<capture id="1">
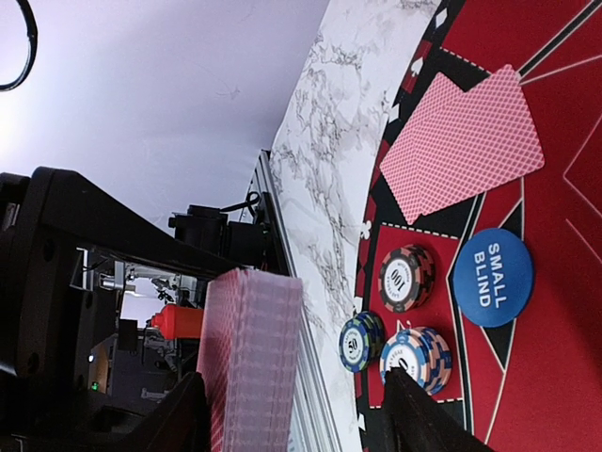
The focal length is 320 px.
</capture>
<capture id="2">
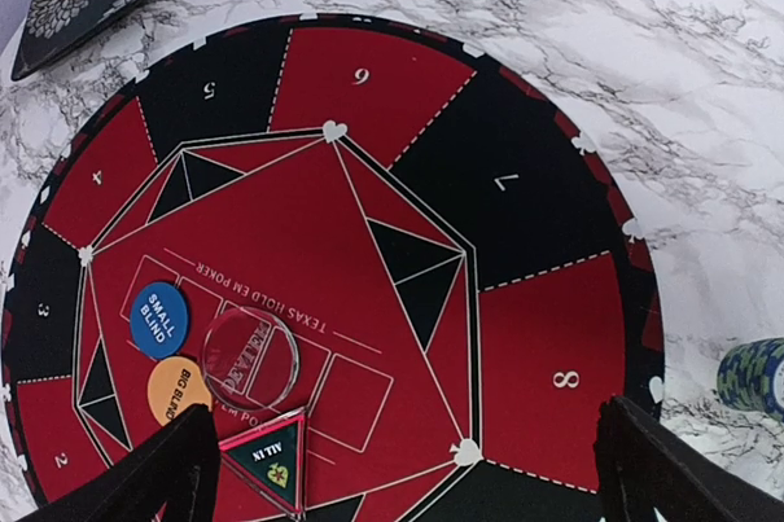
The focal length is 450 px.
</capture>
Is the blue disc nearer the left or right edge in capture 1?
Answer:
right
